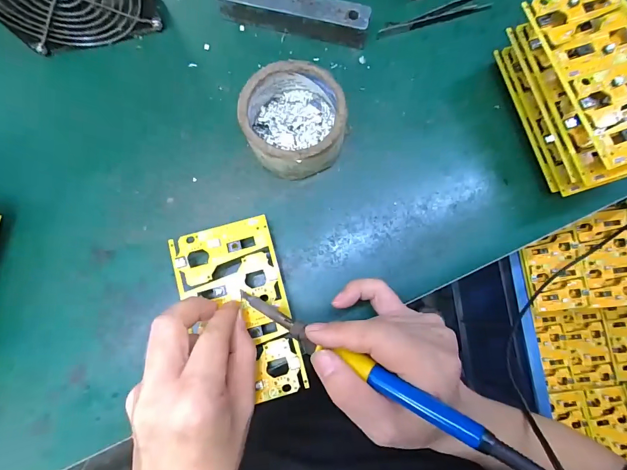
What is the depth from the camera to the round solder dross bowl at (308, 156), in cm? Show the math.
Edge pixels: (292, 59), (292, 180)
Actual size across the view ≈ 10.2 cm
Apparent size = 180 - 59 = 121 px
Focal length ≈ 350 px
Depth = focal length * actual size / apparent size = 350 * 10.2 / 121 = 29.5 cm
